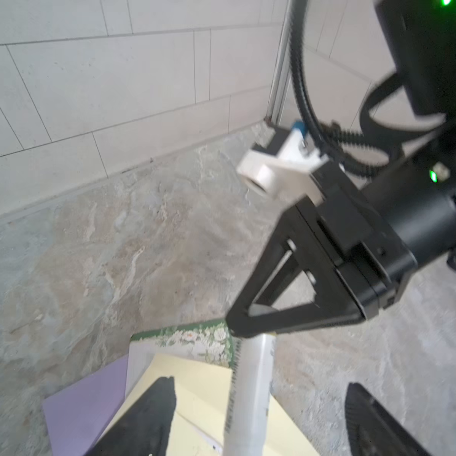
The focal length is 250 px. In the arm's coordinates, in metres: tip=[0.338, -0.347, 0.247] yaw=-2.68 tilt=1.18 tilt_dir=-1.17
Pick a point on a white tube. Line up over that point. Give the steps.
White tube: pixel (250, 399)
Spot straight below the gripper: (238, 420)
Error right in the image ≈ 0.005 m
Error up in the image ≈ 0.009 m
Image right, in the arm's axes = (cos(yaw), sin(yaw)) = (cos(-2.68), sin(-2.68)) = (-0.895, -0.445)
Image up, in the arm's axes = (-sin(yaw), cos(yaw)) = (0.445, -0.895)
Move = error right × image right + error up × image up = 0.005 × (-0.895, -0.445) + 0.009 × (0.445, -0.895) = (0.000, -0.010) m
New position = tip + move = (0.338, -0.347) + (0.000, -0.010) = (0.338, -0.357) m
Distance to move = √(0.000² + (-0.010)²) = 0.010 m
Lined up before moving (within 0.02 m)? 0.010 < 0.02, so yes
